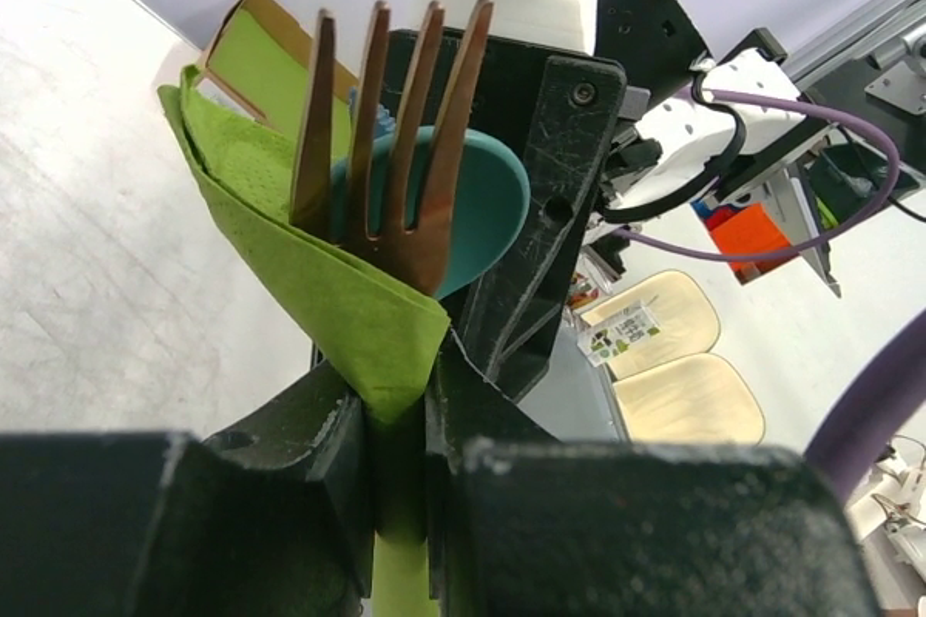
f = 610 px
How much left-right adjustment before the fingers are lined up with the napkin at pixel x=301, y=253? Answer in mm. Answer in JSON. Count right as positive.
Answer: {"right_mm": -16}
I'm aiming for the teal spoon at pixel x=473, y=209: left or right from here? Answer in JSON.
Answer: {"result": "right"}
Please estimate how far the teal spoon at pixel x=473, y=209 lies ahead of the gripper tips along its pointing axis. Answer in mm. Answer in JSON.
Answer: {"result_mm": 7}
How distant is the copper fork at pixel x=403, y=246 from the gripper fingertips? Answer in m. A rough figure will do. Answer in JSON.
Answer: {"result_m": 0.04}
